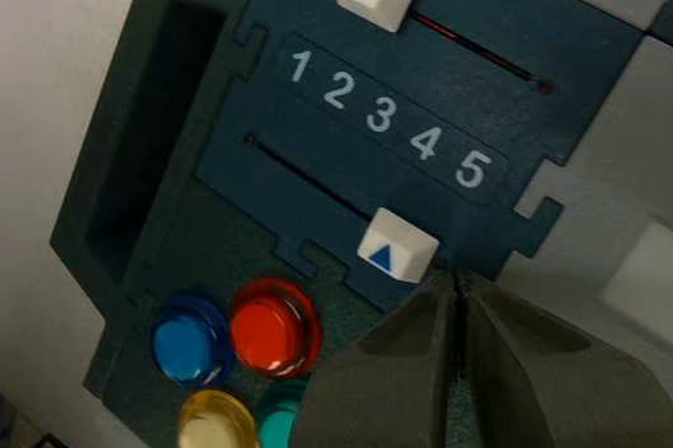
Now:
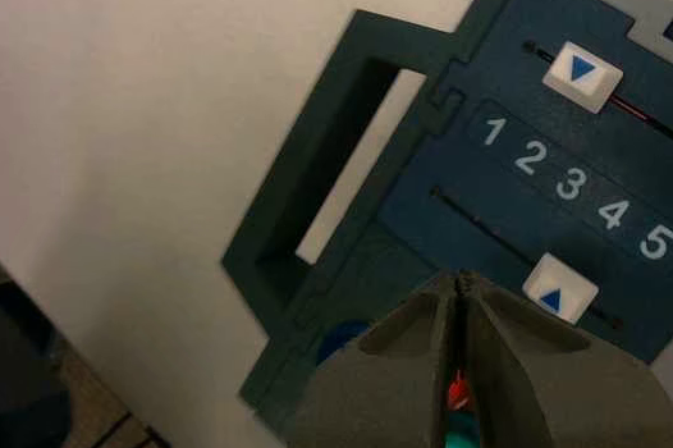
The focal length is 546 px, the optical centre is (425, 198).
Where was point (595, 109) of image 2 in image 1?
[393, 27]
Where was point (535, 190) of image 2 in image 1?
[346, 125]
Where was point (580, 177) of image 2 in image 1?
[389, 106]
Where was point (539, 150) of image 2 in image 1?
[346, 81]
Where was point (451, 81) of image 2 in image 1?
[253, 15]
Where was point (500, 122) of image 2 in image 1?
[306, 55]
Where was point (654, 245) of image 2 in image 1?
[469, 172]
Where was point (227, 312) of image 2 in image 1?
hidden
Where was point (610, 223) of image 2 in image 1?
[424, 153]
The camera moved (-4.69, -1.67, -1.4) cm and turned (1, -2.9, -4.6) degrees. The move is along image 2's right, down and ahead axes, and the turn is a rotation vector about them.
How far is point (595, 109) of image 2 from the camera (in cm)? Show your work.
Same point in image 1: (393, 27)
Lens distortion: small
Without the rotation = (393, 27) rotated by (-1, 2.9, 4.6) degrees = (434, 37)
Shift in x = 434 - 595 = -161 px
Pixels from centre = 434 - 425 = 9 px
Depth = (focal length · move right - pixels from centre · move ahead) / shift = (546 · (-4.69) - 9 · (-1.4)) / (-161) = (-2560.74 - (-12.6)) / (-161) = -2548.14 / (-161) = 15.8 cm
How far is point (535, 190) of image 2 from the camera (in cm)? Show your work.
Same point in image 1: (346, 125)
Lens distortion: small
Without the rotation = (346, 125) rotated by (-1, 2.9, 4.6) degrees = (380, 130)
Shift in x = 380 - 535 = -155 px
Pixels from centre = 380 - 425 = -45 px
Depth = (focal length · move right - pixels from centre · move ahead) / shift = (546 · (-4.69) - (-45) · (-1.4)) / (-155) = (-2560.74 - 63) / (-155) = -2623.74 / (-155) = 16.9 cm
